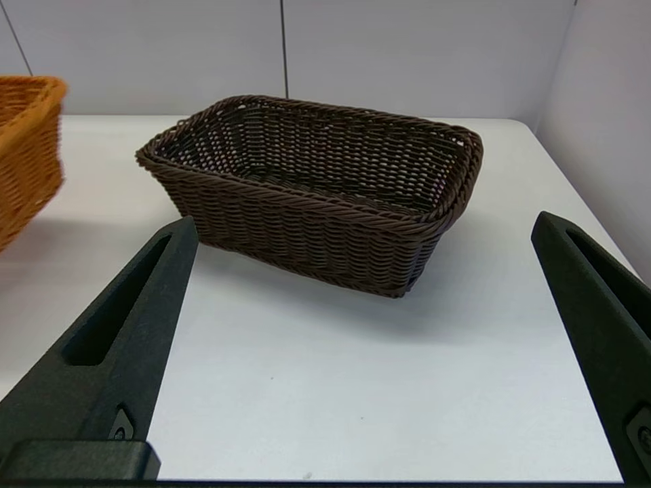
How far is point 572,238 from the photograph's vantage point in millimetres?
109

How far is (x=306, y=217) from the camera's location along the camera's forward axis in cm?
34.2

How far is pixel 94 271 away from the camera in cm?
41.1

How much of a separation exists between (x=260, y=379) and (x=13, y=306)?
9.31 inches

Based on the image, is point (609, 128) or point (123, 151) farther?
point (123, 151)

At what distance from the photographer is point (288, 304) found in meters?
0.373

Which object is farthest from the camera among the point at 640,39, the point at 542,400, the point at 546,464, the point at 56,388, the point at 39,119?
the point at 640,39

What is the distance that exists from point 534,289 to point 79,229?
1.497ft

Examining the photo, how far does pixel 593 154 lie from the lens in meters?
0.517

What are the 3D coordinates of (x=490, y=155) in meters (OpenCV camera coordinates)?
(0.216, -0.116, 0.572)

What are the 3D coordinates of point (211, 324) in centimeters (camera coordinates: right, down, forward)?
(-9.3, 6.6, 35.9)

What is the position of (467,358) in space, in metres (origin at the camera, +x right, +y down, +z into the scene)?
(0.107, 0.086, 0.329)

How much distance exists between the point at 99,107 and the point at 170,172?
428 mm

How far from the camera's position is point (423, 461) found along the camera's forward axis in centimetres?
27.0

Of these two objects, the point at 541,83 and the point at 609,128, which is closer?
the point at 609,128

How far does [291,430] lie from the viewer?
11.28 inches

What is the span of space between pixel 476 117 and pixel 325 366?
19.66 inches

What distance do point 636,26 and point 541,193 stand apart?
0.186 metres

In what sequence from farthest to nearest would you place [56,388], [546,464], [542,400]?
[542,400] → [546,464] → [56,388]

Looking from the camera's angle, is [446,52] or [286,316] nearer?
[286,316]

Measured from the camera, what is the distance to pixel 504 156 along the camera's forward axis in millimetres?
572

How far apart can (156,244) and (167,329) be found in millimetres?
21

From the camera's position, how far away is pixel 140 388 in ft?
0.274
